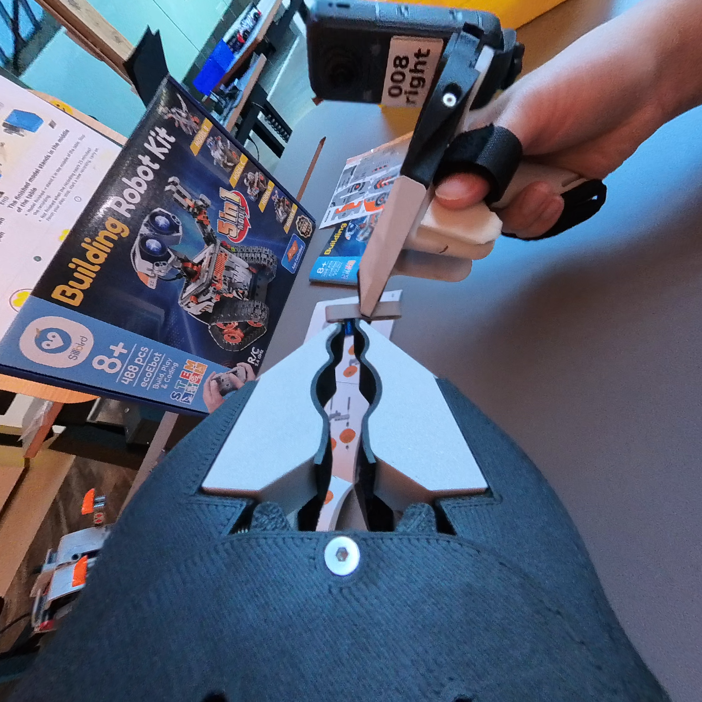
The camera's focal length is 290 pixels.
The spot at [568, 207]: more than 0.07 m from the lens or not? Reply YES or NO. YES
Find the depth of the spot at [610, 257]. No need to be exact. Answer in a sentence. The range from the camera to the spot at [610, 257] is 0.19 m.
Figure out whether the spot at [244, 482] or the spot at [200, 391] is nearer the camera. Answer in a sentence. Comparing how far the spot at [200, 391] and the spot at [244, 482] are from the camera, the nearer is the spot at [244, 482].
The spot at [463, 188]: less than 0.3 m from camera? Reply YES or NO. YES
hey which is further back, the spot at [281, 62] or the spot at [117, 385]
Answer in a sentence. Ranking the spot at [281, 62] and the spot at [117, 385] by depth, the farther comes out as the spot at [281, 62].
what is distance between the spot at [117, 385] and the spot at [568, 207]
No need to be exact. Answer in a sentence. The spot at [568, 207] lies at a distance from the spot at [117, 385] of about 0.39 m.
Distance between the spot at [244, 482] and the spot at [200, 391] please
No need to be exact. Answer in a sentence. The distance of the spot at [244, 482] from the spot at [200, 391] is about 0.32 m.
